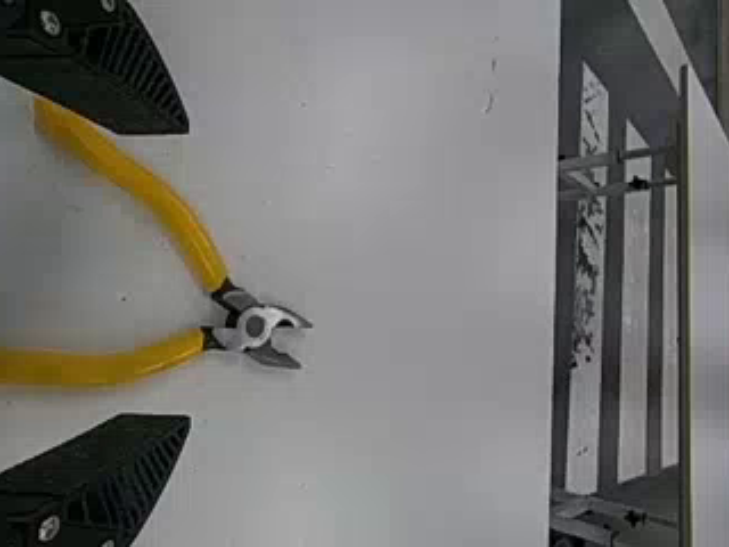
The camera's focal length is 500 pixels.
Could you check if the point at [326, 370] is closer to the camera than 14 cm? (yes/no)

no

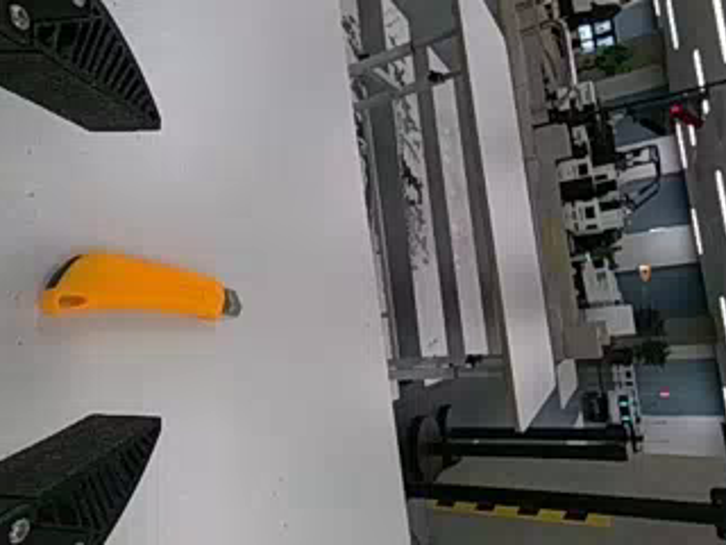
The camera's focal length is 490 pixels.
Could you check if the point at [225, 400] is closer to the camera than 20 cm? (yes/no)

no

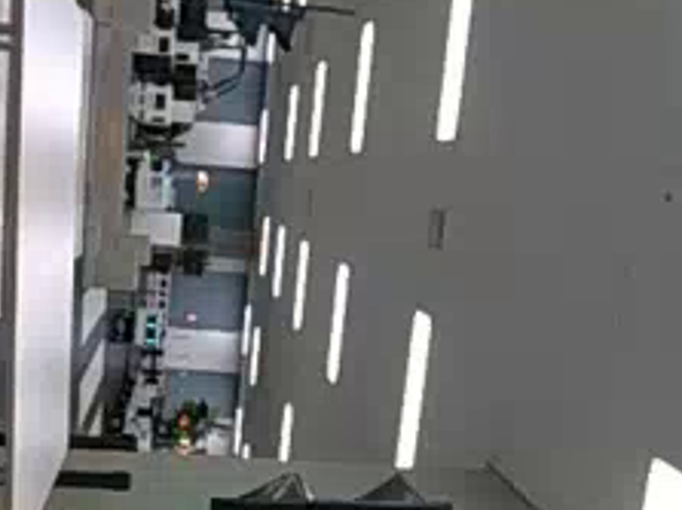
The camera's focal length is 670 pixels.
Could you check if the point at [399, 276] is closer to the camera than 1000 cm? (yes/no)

yes

